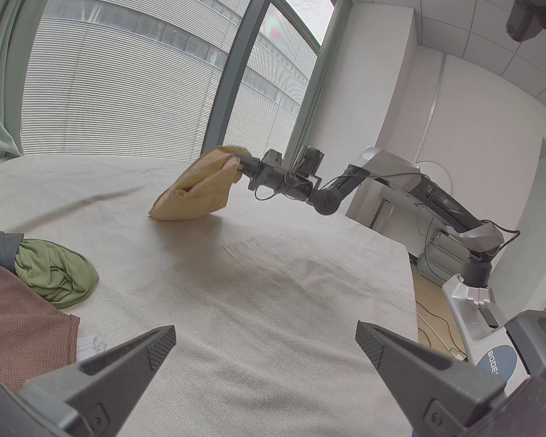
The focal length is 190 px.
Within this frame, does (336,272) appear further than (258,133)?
No

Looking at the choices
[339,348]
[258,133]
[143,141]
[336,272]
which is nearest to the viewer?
[339,348]

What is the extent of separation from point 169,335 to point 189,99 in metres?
1.52

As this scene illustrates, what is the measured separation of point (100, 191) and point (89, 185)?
0.225ft

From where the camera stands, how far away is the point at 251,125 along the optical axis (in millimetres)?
1691

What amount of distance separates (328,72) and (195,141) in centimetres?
170.1

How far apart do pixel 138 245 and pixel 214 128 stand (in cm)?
136.1

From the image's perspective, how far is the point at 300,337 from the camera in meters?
0.27

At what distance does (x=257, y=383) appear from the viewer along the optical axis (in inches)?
7.03

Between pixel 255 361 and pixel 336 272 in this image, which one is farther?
pixel 336 272

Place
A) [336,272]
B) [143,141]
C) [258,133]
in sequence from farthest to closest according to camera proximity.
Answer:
[258,133]
[143,141]
[336,272]

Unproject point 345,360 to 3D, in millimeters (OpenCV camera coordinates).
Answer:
(115, 216, 244)

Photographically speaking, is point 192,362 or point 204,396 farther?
point 192,362

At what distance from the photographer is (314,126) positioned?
6.907 ft

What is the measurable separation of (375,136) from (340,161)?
1.553ft

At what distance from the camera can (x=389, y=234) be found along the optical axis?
2.48 metres

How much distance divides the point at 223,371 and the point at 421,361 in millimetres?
214

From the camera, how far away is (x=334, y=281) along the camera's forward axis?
17.77 inches

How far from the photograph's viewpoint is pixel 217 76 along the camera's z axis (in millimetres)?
1269

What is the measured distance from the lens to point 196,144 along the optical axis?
1.41 m

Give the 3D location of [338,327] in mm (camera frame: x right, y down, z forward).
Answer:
(120, 194, 308)

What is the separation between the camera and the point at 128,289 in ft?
0.74

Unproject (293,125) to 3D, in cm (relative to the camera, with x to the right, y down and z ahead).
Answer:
(23.7, -108.0, 212.9)
